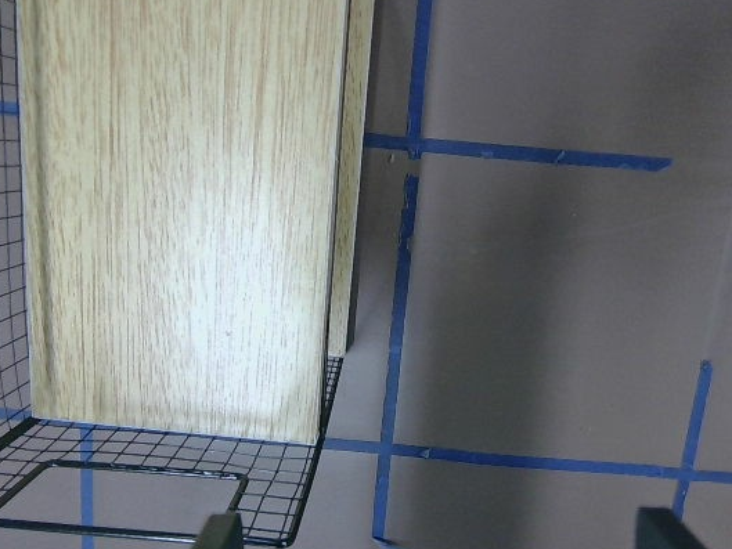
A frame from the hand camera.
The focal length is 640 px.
Along the viewing direction, how far away is the surface at (224, 270)?
A: 1789 millimetres B: 335 millimetres C: 1024 millimetres D: 586 millimetres
Answer:
B: 335 millimetres
Work out which of the surface at (248, 332) and the surface at (471, 65) is closer to the camera.
A: the surface at (471, 65) B: the surface at (248, 332)
Answer:
B: the surface at (248, 332)
Estimate the distance from the camera to the surface at (541, 296).
A: 313 millimetres B: 478 millimetres
Answer:
B: 478 millimetres
Estimate the true distance between the surface at (626, 533) and the surface at (248, 332).
A: 202 millimetres B: 368 millimetres
Answer:
B: 368 millimetres
How far off is the surface at (56, 252) from whoever took this picture?
A: 730 millimetres B: 345 millimetres C: 1544 millimetres
Answer:
B: 345 millimetres
ok so the surface at (238, 76) and the surface at (626, 533), which one is further away from the camera in this shot
A: the surface at (626, 533) B: the surface at (238, 76)
Answer:
A: the surface at (626, 533)
Estimate the real-world distance between the surface at (471, 65) and the surface at (224, 270).
A: 375 millimetres B: 147 millimetres C: 600 millimetres D: 234 millimetres
Answer:
D: 234 millimetres
